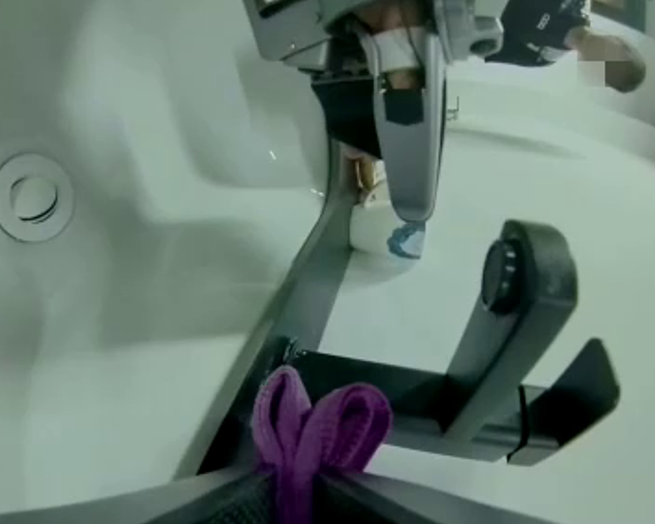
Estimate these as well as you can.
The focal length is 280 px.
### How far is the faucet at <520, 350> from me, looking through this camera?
7.9 cm

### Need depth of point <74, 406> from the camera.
11.0 cm

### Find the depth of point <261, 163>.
29.3 cm

